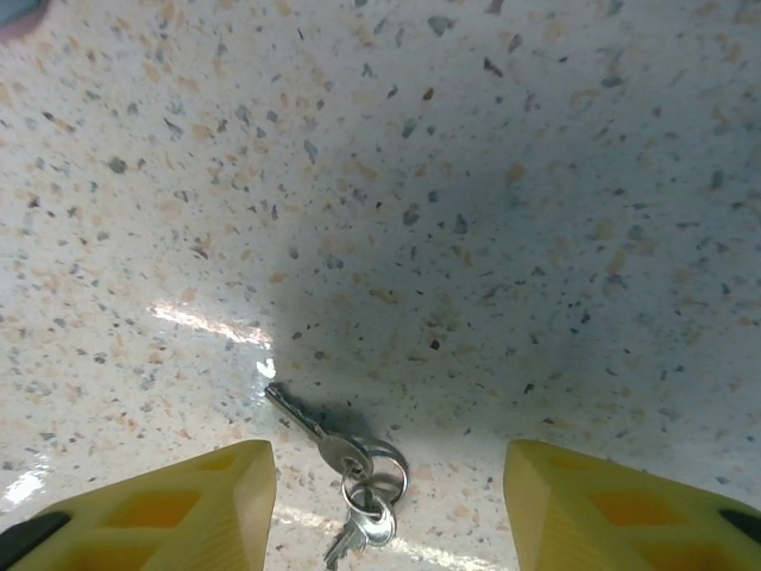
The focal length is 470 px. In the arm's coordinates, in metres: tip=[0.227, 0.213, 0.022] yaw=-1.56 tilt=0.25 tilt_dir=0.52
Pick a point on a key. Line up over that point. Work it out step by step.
Key: at (312, 422)
Where the gripper would land: (395, 429)
Error right in the image ≈ -0.020 m
Error up in the image ≈ 0.001 m
Image right, in the arm's axes = (cos(yaw), sin(yaw)) = (cos(-1.56), sin(-1.56)) = (0.011, -1.000)
Image up, in the arm's axes = (-sin(yaw), cos(yaw)) = (1.000, 0.011)
Move = error right * image right + error up * image up = -0.020 * (0.011, -1.000) + 0.001 * (1.000, 0.011) = (0.001, 0.020) m
New position = tip + move = (0.227, 0.213) + (0.001, 0.020) = (0.228, 0.233) m
Length of the move = sqrt(0.001^2 + 0.020^2) = 0.02002 m
Already lined up (within 0.02 m)? 0.02002 >= 0.02, so no
